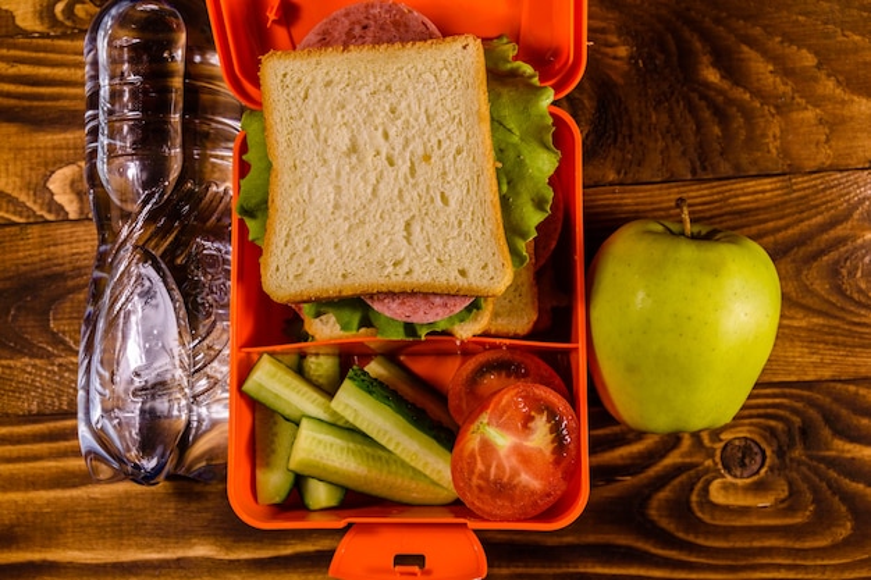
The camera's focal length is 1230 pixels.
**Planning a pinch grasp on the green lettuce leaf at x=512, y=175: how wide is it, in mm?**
Probably around 110 mm.

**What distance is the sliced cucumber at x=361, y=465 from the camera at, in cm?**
Close to 55 cm.

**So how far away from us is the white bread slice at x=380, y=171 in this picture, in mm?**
507 mm, roughly.

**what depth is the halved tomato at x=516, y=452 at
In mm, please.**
The depth is 512 mm.

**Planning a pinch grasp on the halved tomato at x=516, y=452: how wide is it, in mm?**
The halved tomato at x=516, y=452: about 60 mm.

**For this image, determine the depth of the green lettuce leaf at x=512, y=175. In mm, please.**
About 520 mm.

